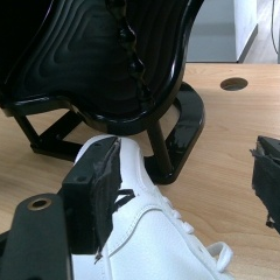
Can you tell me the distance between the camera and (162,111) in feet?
0.851

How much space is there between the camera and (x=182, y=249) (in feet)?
0.521

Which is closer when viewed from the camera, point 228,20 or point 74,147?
point 74,147

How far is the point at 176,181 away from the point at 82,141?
0.190 metres

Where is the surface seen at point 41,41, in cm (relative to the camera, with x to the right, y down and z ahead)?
(-15.4, -15.6, 41.6)

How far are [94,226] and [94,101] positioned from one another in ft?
0.770

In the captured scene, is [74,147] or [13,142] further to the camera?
[13,142]

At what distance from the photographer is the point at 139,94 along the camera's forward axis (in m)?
0.247

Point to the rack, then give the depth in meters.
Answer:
[105,64], 0.323 meters

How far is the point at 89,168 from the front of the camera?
3.21 inches

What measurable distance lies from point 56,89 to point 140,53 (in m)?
0.121

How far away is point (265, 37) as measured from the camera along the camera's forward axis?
205.6cm

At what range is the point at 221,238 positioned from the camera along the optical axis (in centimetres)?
24.1

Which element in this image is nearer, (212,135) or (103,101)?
(103,101)

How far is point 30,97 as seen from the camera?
350mm

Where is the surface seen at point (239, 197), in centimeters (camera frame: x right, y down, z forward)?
(11.0, 6.4, 26.9)

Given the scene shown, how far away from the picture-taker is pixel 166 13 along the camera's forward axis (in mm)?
307

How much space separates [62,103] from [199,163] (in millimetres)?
188
